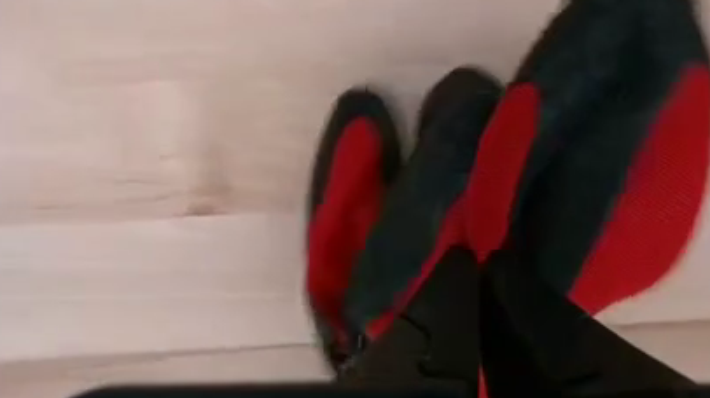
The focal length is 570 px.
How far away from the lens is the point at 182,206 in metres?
0.201

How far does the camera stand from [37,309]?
0.209m

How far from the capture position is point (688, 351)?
190 millimetres

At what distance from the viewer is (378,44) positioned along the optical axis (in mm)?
191

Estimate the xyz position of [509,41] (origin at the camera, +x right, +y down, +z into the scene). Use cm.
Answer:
(5.3, -5.4, 18.7)

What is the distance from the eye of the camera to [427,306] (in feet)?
0.256

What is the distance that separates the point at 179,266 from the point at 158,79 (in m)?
0.064

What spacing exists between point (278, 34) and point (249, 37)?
0.010m

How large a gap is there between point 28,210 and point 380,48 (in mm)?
131

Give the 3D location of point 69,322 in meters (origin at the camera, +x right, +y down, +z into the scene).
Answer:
(-0.097, 0.042, 0.208)

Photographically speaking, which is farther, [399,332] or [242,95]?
[242,95]

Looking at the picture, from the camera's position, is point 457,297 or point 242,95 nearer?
point 457,297

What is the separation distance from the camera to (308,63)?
0.193m

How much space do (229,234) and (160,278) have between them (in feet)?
0.093

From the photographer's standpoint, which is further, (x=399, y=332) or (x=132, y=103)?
(x=132, y=103)

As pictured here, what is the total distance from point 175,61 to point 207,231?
0.191 ft

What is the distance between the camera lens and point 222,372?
0.205 metres

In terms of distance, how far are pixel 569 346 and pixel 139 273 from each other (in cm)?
17.1

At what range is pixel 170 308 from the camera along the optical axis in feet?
0.671

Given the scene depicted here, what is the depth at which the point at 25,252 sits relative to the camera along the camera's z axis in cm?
20.7

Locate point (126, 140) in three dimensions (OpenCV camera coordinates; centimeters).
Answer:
(-7.6, -2.0, 20.1)
